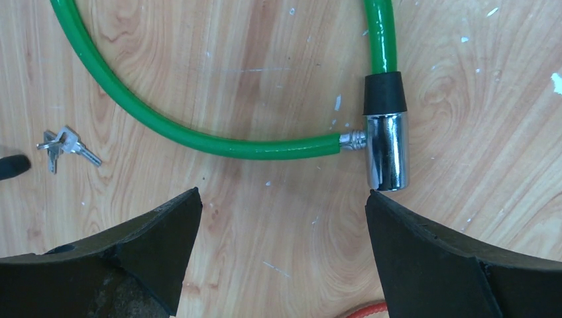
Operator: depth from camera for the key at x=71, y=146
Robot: About 232 mm.
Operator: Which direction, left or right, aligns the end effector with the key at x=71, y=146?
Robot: Left.
